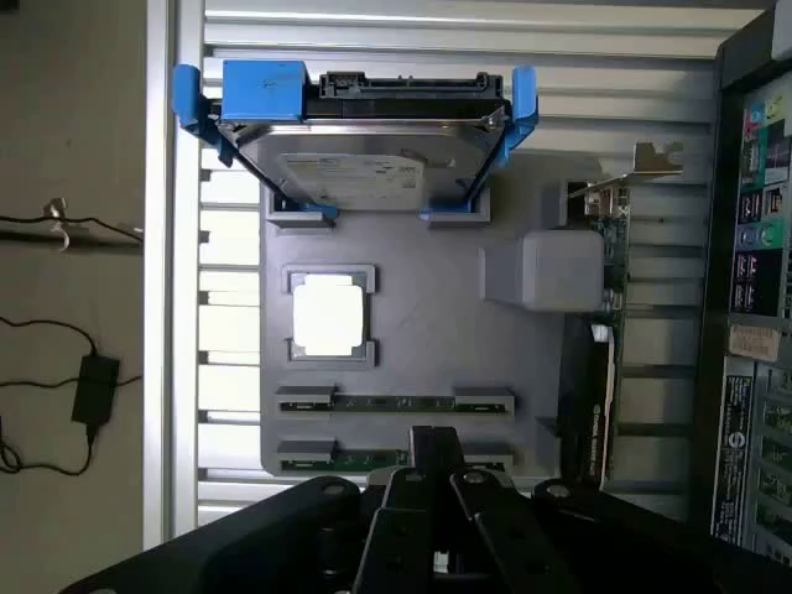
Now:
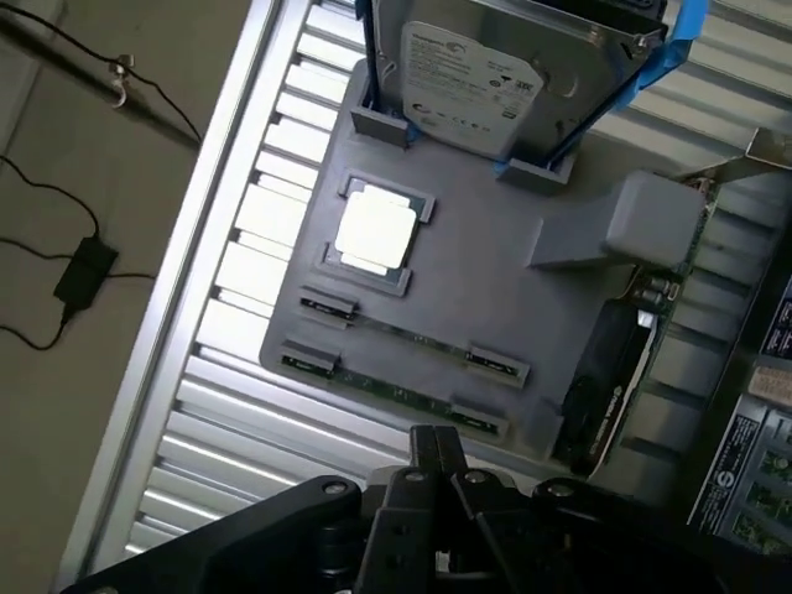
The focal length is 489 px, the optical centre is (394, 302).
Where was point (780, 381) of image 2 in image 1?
[755, 338]
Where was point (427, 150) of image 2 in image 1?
[353, 221]
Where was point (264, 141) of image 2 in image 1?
[200, 262]
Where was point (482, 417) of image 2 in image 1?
[486, 459]
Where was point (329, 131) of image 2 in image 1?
[257, 233]
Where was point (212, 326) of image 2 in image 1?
[209, 448]
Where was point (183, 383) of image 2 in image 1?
[200, 509]
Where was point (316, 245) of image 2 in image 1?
[278, 346]
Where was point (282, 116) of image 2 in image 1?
[209, 233]
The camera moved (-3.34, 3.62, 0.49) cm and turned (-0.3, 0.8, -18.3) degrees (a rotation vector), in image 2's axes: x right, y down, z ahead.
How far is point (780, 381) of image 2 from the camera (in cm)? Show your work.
In image 1: (755, 338)
Lens distortion: small
With the camera's turn undone = (755, 338) rotated by (0.3, -0.8, 18.3) degrees = (716, 444)
Shift in x = 716 - 780 = -64 px
Pixels from centre = 716 - 394 = 322 px
Depth = (focal length * move right - pixels from centre * move ahead) / shift = (489 * (-3.34) - 322 * 0.49) / (-64) = (-1633.26 - 157.78) / (-64) = -1791.04 / (-64) = 28.0 cm
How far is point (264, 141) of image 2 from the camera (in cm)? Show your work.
In image 1: (200, 262)
Lens distortion: small
With the camera's turn undone = (200, 262) rotated by (0.3, -0.8, 18.3) degrees = (215, 199)
Shift in y = 199 - 141 = 58 px
Pixels from centre = 199 - 302 = -103 px
Depth = (focal length * move down - pixels from centre * move ahead) / shift = (489 * 3.62 - (-103) * 0.49) / 58 = (1770.18 - (-50.47)) / 58 = 1820.65 / 58 = 31.4 cm
